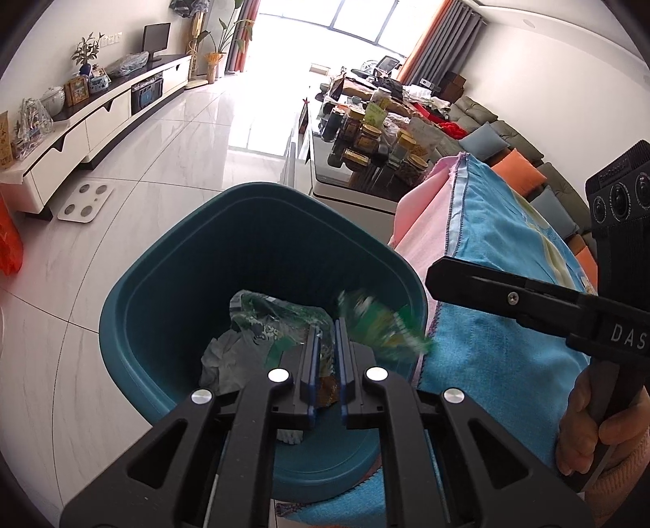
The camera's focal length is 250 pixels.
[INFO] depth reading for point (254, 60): 298 cm
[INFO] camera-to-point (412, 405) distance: 6 cm
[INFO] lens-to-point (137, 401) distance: 9 cm
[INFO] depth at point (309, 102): 130 cm
